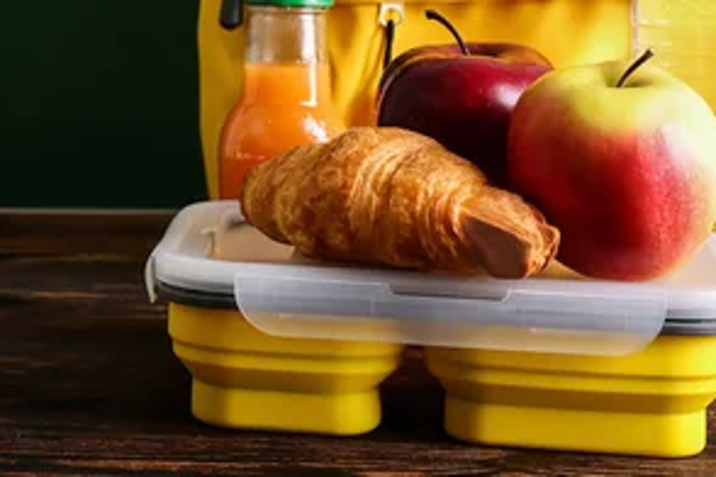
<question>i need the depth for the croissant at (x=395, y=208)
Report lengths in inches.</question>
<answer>32.3 inches or so.</answer>
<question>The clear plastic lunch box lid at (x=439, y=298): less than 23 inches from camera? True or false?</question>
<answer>false</answer>
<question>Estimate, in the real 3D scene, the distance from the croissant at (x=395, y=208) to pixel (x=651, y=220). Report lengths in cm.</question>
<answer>Estimated: 9.1 centimetres.</answer>
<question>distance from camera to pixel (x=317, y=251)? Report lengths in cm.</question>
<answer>Somewhere near 85.1 centimetres.</answer>
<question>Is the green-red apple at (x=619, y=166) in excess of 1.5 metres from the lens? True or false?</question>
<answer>false</answer>
